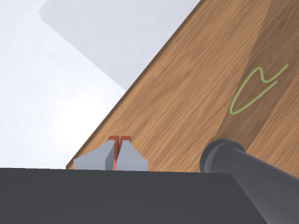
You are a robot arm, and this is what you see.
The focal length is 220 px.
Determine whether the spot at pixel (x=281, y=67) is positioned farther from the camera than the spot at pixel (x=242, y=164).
yes

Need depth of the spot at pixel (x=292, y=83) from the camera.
roughly 44.7 cm

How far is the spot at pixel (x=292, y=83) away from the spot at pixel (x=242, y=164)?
roughly 22.0 cm

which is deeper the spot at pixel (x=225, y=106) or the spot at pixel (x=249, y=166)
the spot at pixel (x=225, y=106)

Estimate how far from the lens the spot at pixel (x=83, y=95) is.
roughly 94.4 cm

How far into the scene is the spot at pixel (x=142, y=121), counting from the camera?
roughly 36.4 cm

